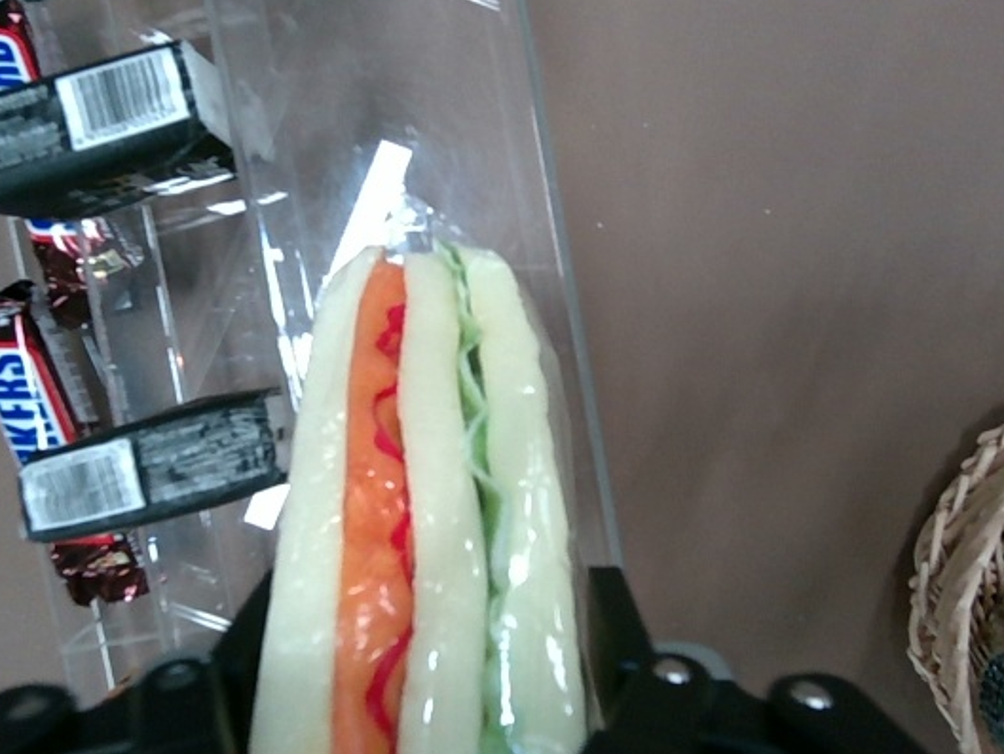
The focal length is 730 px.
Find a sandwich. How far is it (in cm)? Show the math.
Position in the image: (431, 532)
Edge pixels: (281, 521), (566, 521)
Span in the image = 566 - 281 = 285 px
Real span ~ 5.1 cm
Distance = focal length * real span / span in the image = 730 * 5.1 / 285 = 13.1 cm
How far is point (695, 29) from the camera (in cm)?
31.9
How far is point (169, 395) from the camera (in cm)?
33.0
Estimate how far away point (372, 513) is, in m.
0.13
